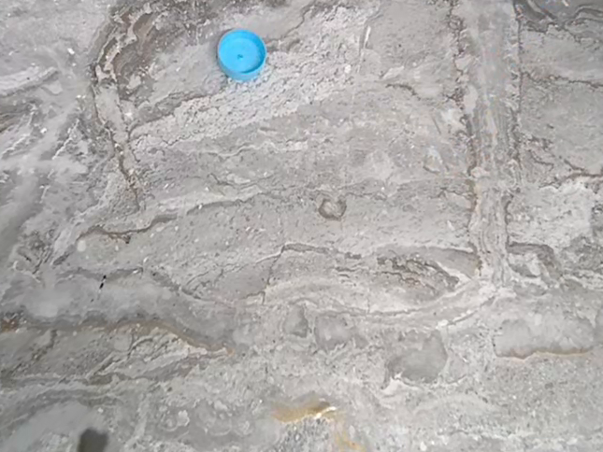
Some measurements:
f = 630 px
### Say the depth of the blue cap located at <241, 55>.
Around 33.2 centimetres.

### What's the camera's distance to the spot at pixel <410, 298>?
Around 31.7 centimetres.

### How far away from the viewer does the spot at pixel <286, 265> sit?
Around 30.8 centimetres.

### Quick one: depth of the spot at pixel <165, 12>?
Around 33.3 centimetres.

### I need the actual distance from the spot at pixel <111, 164> to the blue cap located at <241, 55>, not the on-screen one.
Around 8.9 centimetres.

### What is the distance between the camera and the spot at pixel <111, 164>?
Around 30.3 centimetres.

### Estimate the distance between the camera and the spot at pixel <557, 404>.
Around 31.8 centimetres.

